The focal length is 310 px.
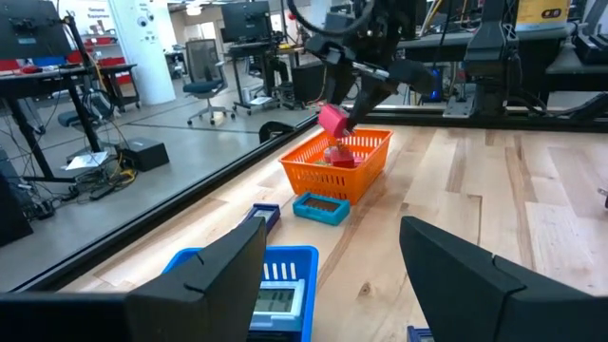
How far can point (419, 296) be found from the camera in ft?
0.302

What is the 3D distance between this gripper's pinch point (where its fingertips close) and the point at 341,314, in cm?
16.3

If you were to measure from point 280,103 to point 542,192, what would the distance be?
4661 mm

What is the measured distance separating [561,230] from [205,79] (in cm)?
461.1

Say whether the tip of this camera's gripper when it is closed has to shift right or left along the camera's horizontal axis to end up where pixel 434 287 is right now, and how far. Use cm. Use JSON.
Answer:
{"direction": "right", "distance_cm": 2.4}

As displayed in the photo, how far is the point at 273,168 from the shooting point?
0.531 m

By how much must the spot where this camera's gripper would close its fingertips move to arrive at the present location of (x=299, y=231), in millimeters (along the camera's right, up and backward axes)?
(-18, -47, -246)

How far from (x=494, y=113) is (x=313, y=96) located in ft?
13.929

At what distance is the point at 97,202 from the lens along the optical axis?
2.473 meters

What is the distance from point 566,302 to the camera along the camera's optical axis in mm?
46

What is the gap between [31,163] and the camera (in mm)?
2891

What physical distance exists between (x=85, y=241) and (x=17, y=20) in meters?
1.852

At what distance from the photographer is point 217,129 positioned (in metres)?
4.087

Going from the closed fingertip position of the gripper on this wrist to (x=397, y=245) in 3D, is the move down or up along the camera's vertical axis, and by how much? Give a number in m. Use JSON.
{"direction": "down", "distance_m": 0.054}

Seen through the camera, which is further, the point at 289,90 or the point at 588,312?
the point at 289,90

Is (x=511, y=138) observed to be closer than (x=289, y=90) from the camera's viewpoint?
Yes

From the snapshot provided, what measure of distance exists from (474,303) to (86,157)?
3825 millimetres

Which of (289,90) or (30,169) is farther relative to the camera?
(289,90)

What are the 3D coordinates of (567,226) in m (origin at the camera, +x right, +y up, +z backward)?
(0.266, -0.054, -0.311)

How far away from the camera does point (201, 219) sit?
0.402 meters

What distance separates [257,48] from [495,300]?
460.2cm

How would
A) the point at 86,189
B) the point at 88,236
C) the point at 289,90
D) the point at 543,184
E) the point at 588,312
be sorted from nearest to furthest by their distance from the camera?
the point at 588,312, the point at 543,184, the point at 88,236, the point at 86,189, the point at 289,90

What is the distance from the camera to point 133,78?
5197 millimetres

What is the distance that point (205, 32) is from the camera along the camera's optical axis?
16.473 feet

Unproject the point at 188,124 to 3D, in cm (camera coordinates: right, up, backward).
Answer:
(-169.4, 70.3, -440.3)

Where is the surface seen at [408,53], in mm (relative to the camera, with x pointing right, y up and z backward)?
(339, 403, -1027)

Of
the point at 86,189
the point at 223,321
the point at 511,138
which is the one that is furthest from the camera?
the point at 86,189
